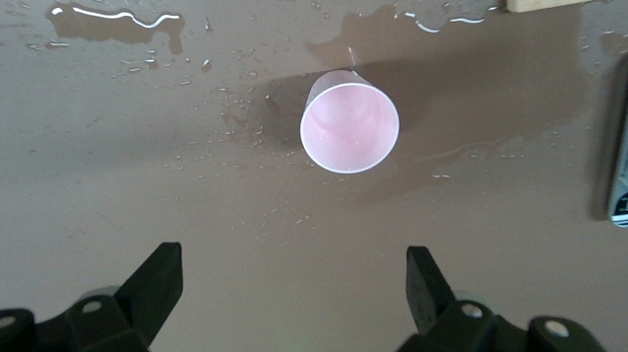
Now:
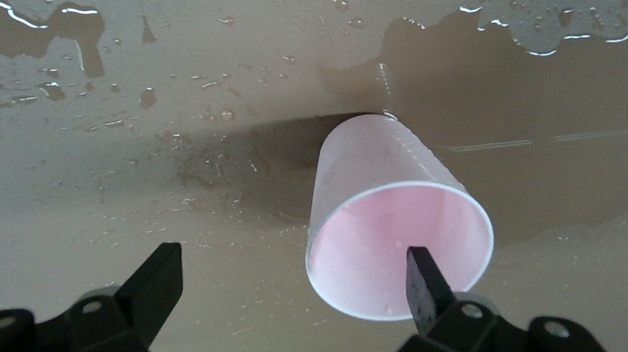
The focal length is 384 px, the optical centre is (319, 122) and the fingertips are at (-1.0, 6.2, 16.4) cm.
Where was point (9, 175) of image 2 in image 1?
[120, 119]
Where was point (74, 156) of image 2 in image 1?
[160, 105]
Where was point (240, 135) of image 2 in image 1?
[261, 87]
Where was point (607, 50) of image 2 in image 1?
[472, 27]
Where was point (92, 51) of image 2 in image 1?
[176, 39]
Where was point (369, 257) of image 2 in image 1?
[340, 150]
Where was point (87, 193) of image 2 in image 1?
[166, 131]
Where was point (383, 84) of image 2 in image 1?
[344, 51]
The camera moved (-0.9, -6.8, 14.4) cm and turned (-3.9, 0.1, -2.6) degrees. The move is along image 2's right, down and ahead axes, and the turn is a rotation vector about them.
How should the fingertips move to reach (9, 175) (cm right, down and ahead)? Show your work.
In image 1: (120, 119)
Lens distortion: small
With the camera's turn undone = (120, 119) rotated by (3.9, -0.1, 2.6) degrees = (119, 84)
Disparity in x = 119 − 9 = 110 px
Pixels from centre = 119 − 319 = -200 px
Depth = (focal length × move right − pixels from centre × move ahead) ÷ disparity = (384 × (-0.9) − (-200) × 14.4) ÷ 110 = (-345.6 − (-2880)) ÷ 110 = 2534.4 ÷ 110 = 23.0 cm
Right of the camera ≈ -18.8 cm
Down from the camera ≈ 3.2 cm
Offset = (right, down, depth) − fingertips = (-18.8, 3.2, 23.0) − (-1.0, 6.2, 16.4) = (-17.8, -3.0, 6.6) cm
Would closing now pinch that exact spot? no
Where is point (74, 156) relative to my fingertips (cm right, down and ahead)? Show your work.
In image 1: (160, 105)
Lens distortion: small
With the camera's turn undone = (160, 105) rotated by (3.9, -0.1, 2.6) degrees = (160, 71)
Disparity in x = 160 − 74 = 86 px
Pixels from centre = 160 − 319 = -159 px
Depth = (focal length × move right − pixels from centre × move ahead) ÷ disparity = (384 × (-0.9) − (-159) × 14.4) ÷ 86 = (-345.6 − (-2289.6)) ÷ 86 = 1944 ÷ 86 = 22.6 cm
Right of the camera ≈ -14.6 cm
Down from the camera ≈ 2.0 cm
Offset = (right, down, depth) − fingertips = (-14.6, 2.0, 22.6) − (-1.0, 6.2, 16.4) = (-13.6, -4.2, 6.2) cm
Would closing now pinch that exact spot? no
